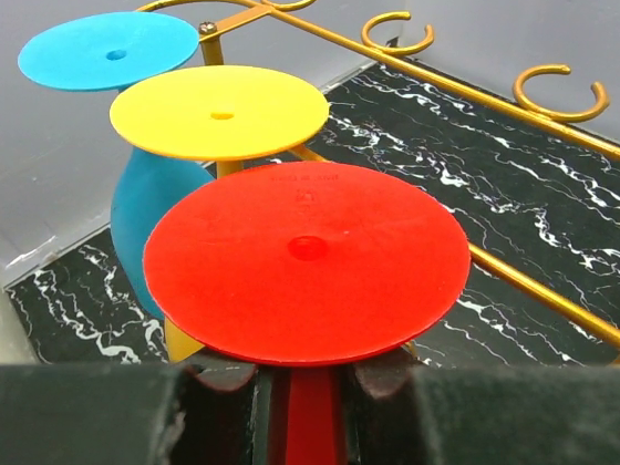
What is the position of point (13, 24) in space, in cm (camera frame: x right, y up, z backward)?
(-29.7, 20.8, -43.7)

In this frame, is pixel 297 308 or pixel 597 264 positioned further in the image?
pixel 597 264

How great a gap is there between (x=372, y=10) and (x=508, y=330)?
2.042 feet

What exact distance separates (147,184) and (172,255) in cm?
15.3

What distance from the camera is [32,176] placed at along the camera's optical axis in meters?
0.519

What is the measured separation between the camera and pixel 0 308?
1.146ft

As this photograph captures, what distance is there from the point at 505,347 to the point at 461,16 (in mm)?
829

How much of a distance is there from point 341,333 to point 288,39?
0.694 m

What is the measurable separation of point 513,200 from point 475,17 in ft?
1.233

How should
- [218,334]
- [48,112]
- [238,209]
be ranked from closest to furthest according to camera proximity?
[218,334], [238,209], [48,112]

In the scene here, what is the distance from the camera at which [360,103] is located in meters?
0.746

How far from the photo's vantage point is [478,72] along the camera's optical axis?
0.801m

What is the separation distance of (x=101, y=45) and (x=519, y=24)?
715mm

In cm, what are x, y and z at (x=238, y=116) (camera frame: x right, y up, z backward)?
(-2.5, 4.0, -15.2)

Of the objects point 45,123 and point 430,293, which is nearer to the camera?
point 430,293

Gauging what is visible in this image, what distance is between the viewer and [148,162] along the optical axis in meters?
0.237

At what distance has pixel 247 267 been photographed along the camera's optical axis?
0.314ft

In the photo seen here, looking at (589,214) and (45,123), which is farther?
(589,214)

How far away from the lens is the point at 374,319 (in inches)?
3.28

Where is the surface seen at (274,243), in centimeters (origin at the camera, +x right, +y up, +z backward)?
(-0.8, -0.3, -10.2)

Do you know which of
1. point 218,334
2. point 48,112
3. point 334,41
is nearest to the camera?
point 218,334

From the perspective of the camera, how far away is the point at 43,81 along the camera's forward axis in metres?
0.171

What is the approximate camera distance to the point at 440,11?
2.621 ft
